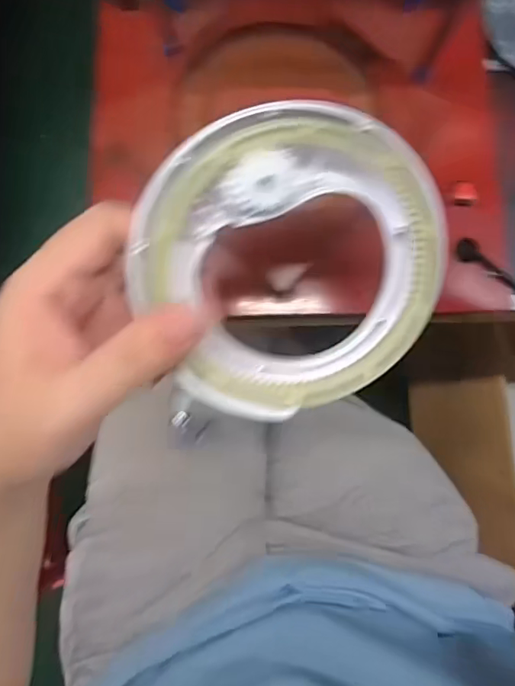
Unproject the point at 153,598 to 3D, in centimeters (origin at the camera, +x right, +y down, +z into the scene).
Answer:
(-8.6, 21.1, 48.5)

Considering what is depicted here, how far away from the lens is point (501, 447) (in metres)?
0.797

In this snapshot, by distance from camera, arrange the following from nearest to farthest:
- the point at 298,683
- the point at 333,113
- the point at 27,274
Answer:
1. the point at 333,113
2. the point at 27,274
3. the point at 298,683

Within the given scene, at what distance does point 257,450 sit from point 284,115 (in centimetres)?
39.2

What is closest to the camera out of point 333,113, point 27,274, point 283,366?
point 333,113

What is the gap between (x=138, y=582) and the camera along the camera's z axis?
0.492 m

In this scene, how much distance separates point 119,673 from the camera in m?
0.470

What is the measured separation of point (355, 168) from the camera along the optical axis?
20.9cm

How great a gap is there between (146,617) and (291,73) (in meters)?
0.447

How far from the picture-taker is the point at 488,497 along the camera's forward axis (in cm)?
81.1

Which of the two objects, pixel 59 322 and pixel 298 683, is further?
pixel 298 683

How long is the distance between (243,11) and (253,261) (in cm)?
17.2

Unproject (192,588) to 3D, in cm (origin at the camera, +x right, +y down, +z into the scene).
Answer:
(-5.3, 20.2, 48.1)

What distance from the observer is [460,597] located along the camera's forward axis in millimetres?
483

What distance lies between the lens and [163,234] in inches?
8.30

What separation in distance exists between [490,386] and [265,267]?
597 millimetres

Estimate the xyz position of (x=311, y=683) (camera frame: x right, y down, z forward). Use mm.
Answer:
(37, 221, 386)

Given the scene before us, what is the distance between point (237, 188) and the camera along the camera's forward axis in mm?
204

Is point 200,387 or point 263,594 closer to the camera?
point 200,387

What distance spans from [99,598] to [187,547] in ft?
0.294

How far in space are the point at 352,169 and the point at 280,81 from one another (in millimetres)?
152

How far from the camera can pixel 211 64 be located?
324mm

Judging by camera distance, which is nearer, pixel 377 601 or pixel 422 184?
pixel 422 184
